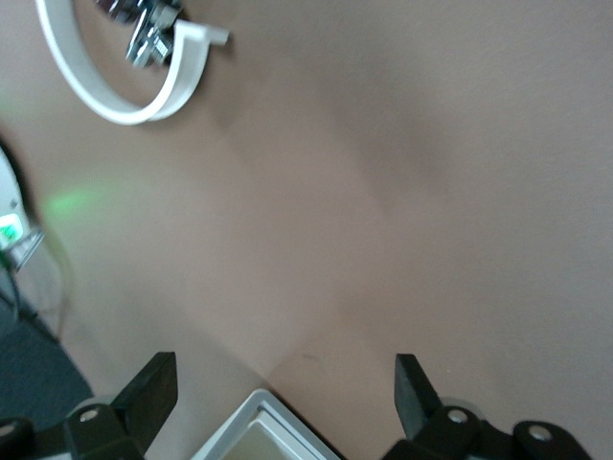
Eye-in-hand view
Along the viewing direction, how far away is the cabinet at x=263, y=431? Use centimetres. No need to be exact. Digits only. 37
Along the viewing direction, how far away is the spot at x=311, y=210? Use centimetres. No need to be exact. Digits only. 28
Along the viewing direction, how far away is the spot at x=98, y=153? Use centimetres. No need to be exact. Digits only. 37
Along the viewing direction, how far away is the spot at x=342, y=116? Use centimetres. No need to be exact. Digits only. 24
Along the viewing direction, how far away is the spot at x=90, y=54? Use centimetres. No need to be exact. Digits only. 32
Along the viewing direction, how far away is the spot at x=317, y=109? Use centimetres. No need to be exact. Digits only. 24
